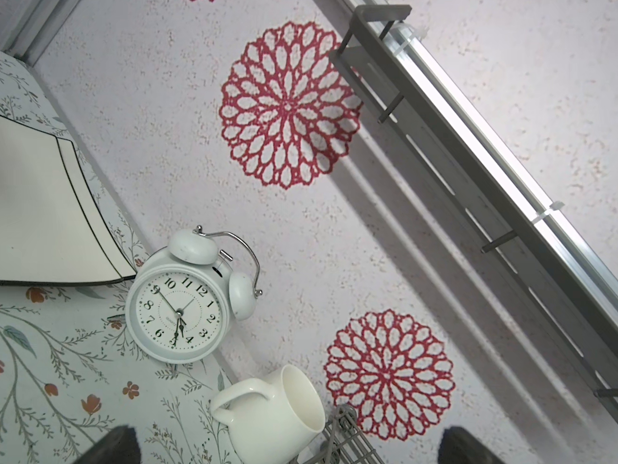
[request] To bring the white alarm clock to the middle of the view, should the viewport pan left or right?
[reply] Left
[request] Suppose the picture is drawn on a screen starting at its bottom row. Which shows up first, the white alarm clock or the white mug?
[reply] The white mug
[request] If you had to nudge the white alarm clock into the gripper's reach, which direction, left or right, in the camera frame would you nudge it?
[reply] Right
